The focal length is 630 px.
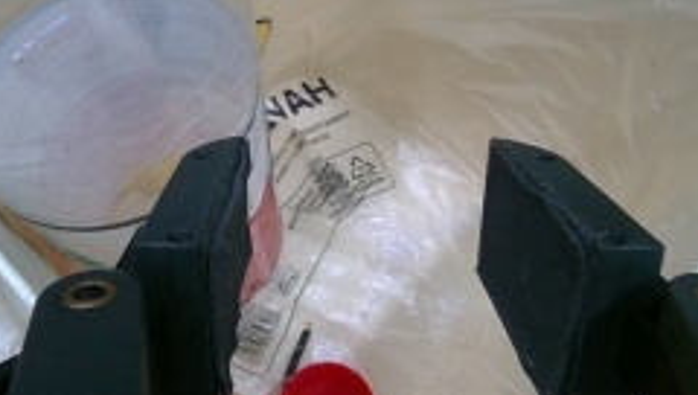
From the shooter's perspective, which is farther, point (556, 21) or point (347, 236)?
point (347, 236)

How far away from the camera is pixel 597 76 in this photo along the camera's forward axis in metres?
0.19

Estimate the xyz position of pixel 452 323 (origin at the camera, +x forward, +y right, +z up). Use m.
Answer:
(0.245, 0.039, -0.048)

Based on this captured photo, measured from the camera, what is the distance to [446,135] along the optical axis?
26.0 centimetres

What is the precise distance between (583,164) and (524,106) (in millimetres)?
27

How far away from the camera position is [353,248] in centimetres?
25.4

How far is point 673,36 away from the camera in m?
0.16

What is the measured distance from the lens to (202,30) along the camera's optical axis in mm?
105

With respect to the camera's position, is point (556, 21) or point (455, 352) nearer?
point (556, 21)

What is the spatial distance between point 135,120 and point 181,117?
0.033ft

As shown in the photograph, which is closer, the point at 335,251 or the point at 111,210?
the point at 111,210

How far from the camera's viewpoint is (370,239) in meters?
0.26

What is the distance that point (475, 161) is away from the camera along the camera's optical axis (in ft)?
0.85

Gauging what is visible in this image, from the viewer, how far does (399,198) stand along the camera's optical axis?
0.27 metres

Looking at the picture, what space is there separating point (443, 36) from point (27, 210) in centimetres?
15.5

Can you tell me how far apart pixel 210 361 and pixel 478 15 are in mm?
160

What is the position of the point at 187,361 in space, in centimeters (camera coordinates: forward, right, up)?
(7.8, -2.0, -2.0)

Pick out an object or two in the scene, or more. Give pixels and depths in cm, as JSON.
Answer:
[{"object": "bottle", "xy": [59, 1], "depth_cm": 8.6}]
